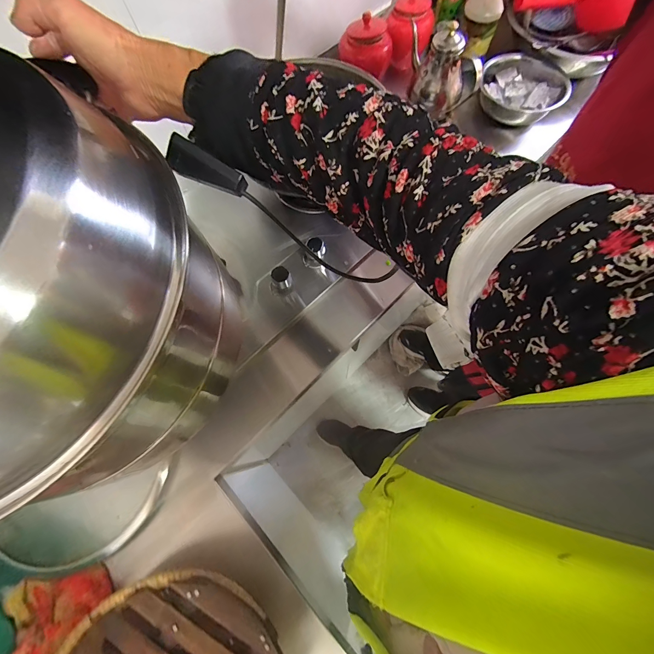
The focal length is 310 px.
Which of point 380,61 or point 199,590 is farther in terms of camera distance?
point 380,61

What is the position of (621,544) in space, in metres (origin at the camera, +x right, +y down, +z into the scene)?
(0.102, 0.076, 0.109)

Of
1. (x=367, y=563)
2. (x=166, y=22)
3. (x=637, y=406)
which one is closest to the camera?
(x=637, y=406)

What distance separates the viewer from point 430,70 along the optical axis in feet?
2.399

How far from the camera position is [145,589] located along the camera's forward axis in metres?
0.393

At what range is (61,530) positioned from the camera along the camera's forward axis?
0.515 meters

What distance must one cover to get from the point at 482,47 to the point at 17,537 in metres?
1.452

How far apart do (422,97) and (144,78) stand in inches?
29.02

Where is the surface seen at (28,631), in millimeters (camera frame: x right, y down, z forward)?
(-402, 410, 422)

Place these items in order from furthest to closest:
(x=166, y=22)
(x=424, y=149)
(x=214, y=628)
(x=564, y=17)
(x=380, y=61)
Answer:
(x=564, y=17) > (x=380, y=61) > (x=166, y=22) > (x=214, y=628) > (x=424, y=149)

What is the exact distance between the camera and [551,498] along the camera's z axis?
0.133 meters

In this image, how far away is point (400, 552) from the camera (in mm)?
222

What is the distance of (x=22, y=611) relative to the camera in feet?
1.455

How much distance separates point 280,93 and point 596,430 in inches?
10.41

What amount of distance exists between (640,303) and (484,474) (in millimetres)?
110

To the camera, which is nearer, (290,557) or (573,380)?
(573,380)

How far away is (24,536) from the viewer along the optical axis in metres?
0.491

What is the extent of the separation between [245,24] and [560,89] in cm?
77.1

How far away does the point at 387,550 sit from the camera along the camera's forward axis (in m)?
0.237

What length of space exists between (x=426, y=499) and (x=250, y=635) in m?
0.342

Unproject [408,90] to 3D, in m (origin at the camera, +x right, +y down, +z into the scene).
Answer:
(0.207, -0.603, 0.800)

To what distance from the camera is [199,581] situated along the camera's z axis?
1.287ft

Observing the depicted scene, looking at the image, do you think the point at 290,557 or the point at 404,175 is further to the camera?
the point at 290,557
